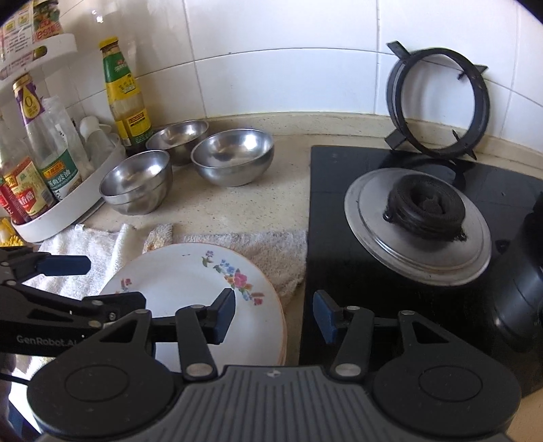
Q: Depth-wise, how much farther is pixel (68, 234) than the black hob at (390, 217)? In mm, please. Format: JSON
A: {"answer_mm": 51}
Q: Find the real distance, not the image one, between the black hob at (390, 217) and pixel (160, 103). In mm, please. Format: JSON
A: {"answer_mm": 465}
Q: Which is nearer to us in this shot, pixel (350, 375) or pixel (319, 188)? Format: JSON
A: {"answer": "pixel (350, 375)"}
